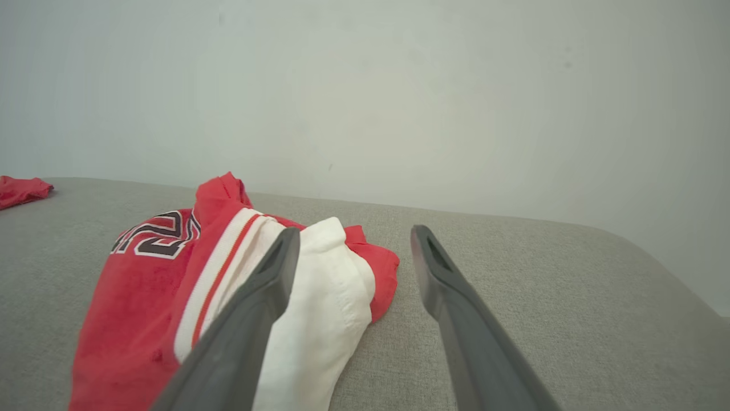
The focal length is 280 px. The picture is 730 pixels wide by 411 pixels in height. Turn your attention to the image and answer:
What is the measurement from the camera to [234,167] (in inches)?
23.01

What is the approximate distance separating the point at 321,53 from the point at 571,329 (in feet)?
1.658

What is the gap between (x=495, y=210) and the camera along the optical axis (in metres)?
0.544

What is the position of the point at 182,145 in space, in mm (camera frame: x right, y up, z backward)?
(-386, 171, -579)

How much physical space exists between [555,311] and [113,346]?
32.1cm

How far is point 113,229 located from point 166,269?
220 mm

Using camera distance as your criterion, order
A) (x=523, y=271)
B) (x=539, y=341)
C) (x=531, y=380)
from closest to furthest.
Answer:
(x=531, y=380)
(x=539, y=341)
(x=523, y=271)

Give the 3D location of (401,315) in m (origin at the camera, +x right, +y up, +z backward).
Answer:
(0.029, -0.073, -0.229)

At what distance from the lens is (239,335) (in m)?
0.067

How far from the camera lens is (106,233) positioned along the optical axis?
1.019 feet

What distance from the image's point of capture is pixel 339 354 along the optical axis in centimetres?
15.8

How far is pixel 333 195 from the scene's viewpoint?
0.583 meters

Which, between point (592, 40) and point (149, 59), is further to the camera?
point (149, 59)

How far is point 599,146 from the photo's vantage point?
461 mm

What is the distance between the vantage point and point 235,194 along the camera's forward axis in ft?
0.607

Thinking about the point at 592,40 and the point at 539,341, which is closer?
the point at 539,341

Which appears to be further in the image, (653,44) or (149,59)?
(149,59)

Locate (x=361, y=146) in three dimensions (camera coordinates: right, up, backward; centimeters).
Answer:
(-0.9, 15.2, -52.6)

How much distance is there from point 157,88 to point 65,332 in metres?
0.513

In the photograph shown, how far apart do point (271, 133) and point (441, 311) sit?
0.542 meters

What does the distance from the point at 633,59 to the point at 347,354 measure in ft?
1.887

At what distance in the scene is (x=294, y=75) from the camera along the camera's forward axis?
1.589 feet

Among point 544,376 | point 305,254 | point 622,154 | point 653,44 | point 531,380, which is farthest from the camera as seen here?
point 622,154
